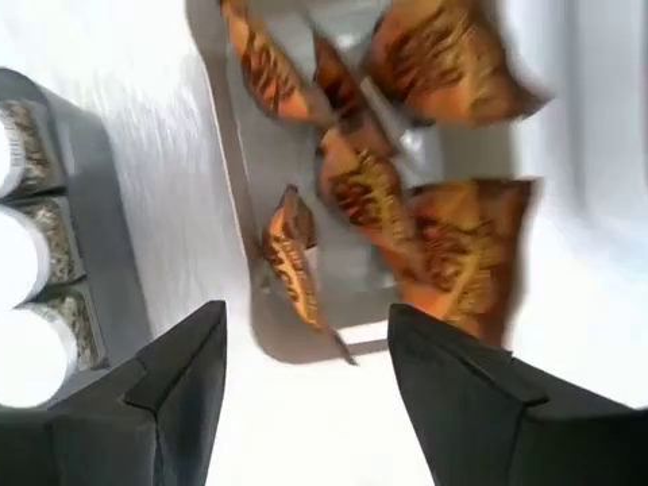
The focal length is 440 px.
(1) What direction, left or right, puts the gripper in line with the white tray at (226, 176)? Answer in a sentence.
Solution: Compared with the jaws, the white tray at (226, 176) is off to the left.
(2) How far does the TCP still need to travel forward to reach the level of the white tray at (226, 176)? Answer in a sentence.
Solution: Projected onto the approach axis, the distance from the fingertips to the white tray at (226, 176) comes to 18.4 cm.
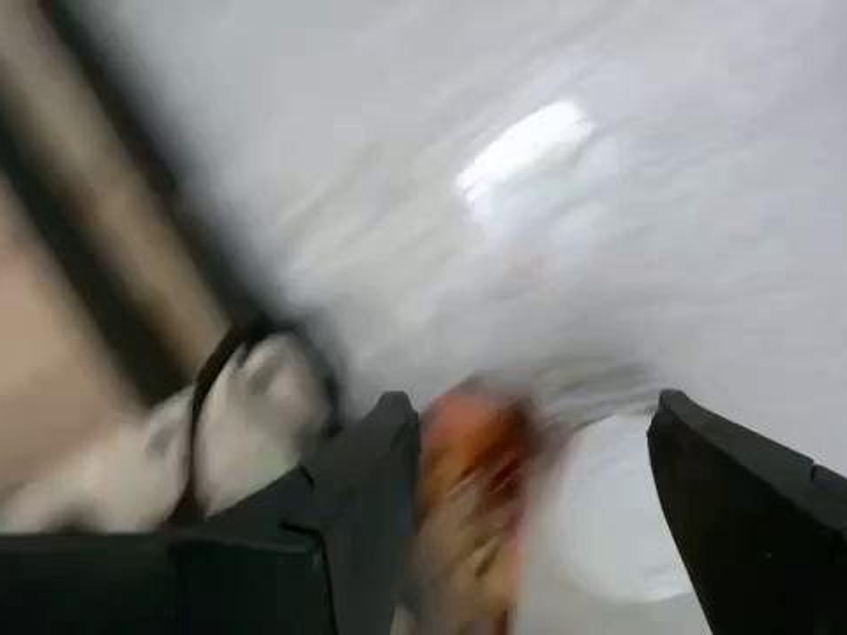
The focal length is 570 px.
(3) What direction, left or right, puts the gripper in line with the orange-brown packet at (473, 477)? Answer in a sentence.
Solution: Compared with the jaws, the orange-brown packet at (473, 477) is off to the left.
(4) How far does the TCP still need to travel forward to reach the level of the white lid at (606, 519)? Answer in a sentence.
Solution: Projected onto the approach axis, the distance from the fingertips to the white lid at (606, 519) comes to 1.8 cm.
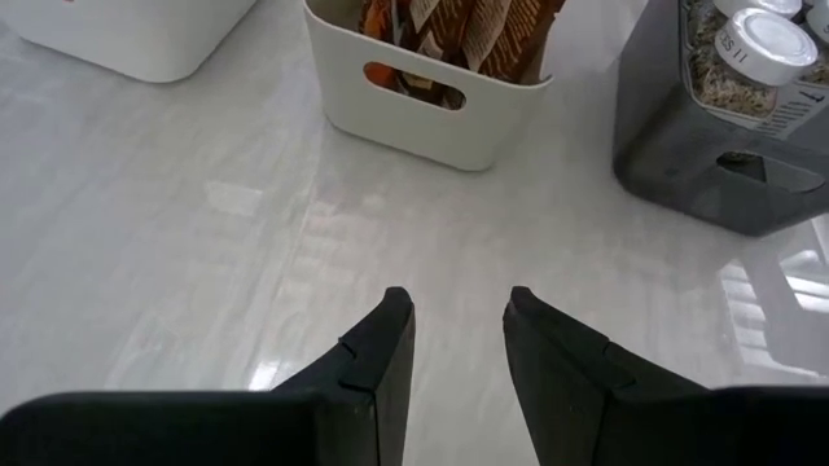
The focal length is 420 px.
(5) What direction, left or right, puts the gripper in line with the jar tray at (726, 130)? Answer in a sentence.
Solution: Compared with the jaws, the jar tray at (726, 130) is off to the right.
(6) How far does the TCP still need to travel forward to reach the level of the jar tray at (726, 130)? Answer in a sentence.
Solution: Projected onto the approach axis, the distance from the fingertips to the jar tray at (726, 130) comes to 13.6 cm.
